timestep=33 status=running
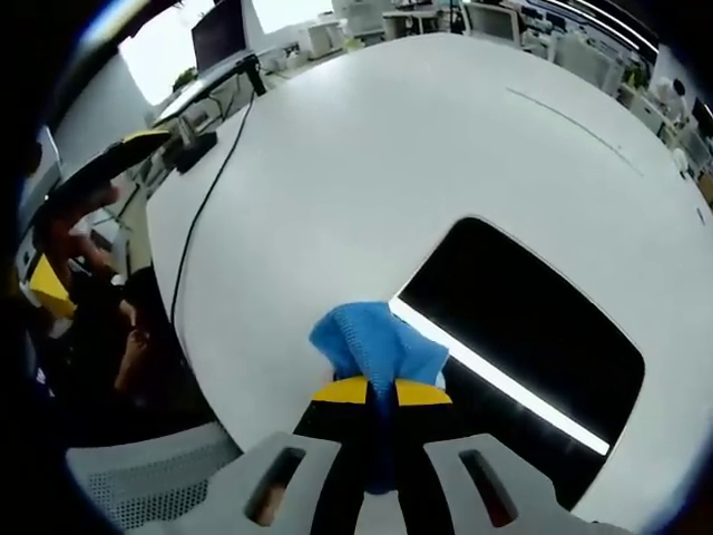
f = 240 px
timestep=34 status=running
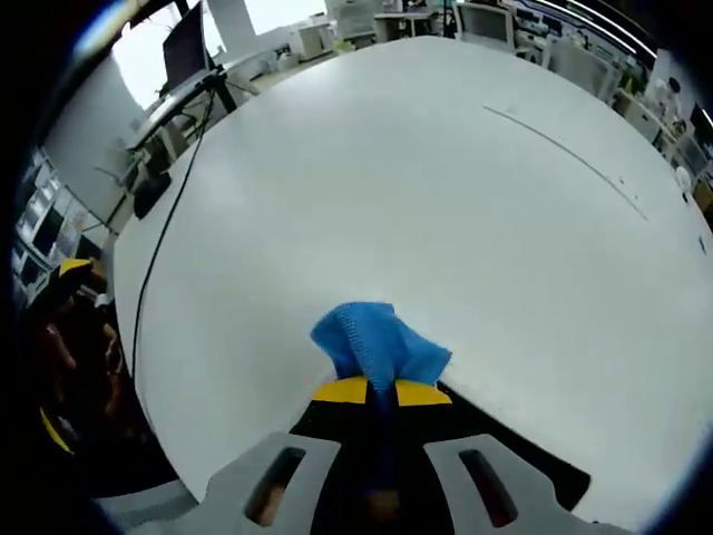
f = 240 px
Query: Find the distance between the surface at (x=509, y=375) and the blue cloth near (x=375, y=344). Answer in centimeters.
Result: 9.2 cm
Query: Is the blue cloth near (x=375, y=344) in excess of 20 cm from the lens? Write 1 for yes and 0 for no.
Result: 0
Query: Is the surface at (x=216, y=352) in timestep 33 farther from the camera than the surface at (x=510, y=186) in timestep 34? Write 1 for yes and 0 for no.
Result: 0
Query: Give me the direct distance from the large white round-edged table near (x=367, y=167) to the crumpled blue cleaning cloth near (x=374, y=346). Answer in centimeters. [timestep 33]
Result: 16.7 cm
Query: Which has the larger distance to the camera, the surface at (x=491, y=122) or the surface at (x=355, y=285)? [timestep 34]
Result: the surface at (x=491, y=122)
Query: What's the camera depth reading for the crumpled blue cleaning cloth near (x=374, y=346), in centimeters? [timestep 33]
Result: 10.5 cm
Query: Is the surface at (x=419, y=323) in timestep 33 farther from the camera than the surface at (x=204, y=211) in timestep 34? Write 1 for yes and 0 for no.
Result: 0
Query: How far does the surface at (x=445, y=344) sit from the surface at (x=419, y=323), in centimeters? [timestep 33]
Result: 2.1 cm
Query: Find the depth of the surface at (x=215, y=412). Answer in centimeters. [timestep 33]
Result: 13.3 cm
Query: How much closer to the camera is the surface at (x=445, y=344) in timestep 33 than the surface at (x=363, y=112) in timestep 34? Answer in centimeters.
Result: 12.3 cm
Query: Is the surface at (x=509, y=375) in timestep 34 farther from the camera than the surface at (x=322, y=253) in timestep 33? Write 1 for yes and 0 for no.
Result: 0
